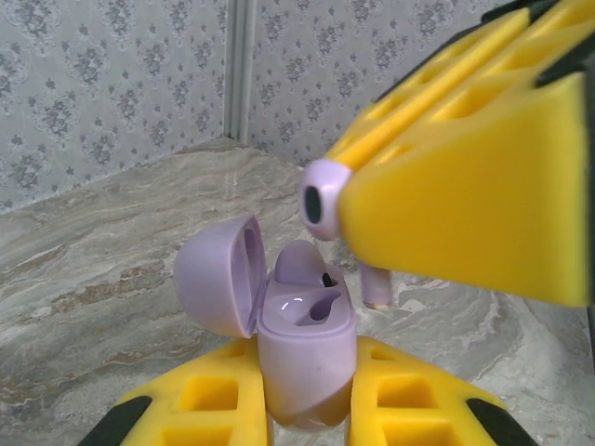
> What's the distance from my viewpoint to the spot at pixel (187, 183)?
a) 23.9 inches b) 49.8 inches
a
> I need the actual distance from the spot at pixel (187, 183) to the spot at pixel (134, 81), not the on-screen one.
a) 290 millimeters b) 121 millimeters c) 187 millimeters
c
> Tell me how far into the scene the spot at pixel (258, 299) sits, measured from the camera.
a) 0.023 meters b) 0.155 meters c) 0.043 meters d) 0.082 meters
d
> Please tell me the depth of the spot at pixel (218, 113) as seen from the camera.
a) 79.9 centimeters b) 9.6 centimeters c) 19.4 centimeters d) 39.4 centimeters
a
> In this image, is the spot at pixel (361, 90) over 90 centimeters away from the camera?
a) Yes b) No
b
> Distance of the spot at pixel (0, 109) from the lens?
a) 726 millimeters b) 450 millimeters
b
